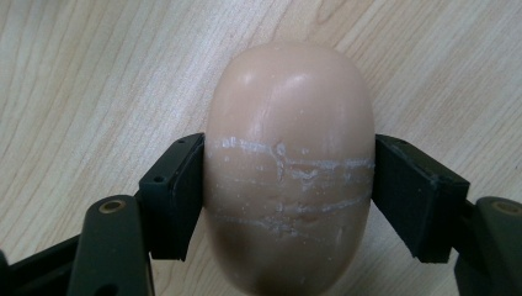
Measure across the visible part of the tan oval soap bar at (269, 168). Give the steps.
Actual size ~ 4.9 cm
Opposite edges: (204, 168), (372, 168)
Size in the image = 372 - 204 = 168 px
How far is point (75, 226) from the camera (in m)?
0.117
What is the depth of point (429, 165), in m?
0.070
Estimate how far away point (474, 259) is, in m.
0.060
